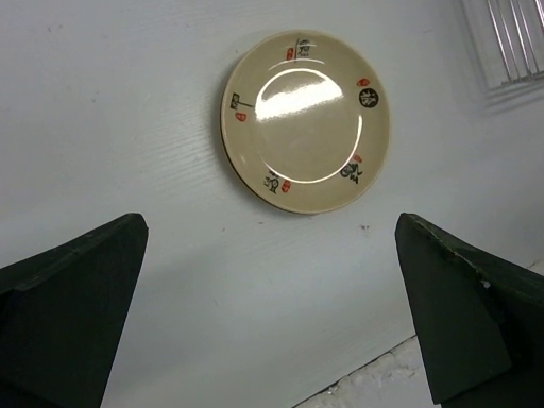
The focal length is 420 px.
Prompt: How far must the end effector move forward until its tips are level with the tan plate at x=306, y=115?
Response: Only counting the approach direction, the tan plate at x=306, y=115 is forward of the fingertip plane by 177 millimeters.

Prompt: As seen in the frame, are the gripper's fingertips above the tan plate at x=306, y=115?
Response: No.

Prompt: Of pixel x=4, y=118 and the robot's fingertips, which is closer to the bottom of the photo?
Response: The robot's fingertips are closer to the bottom edge than pixel x=4, y=118.

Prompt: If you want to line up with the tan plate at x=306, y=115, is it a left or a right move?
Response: To line up with the tan plate at x=306, y=115, the gripper must shift right.

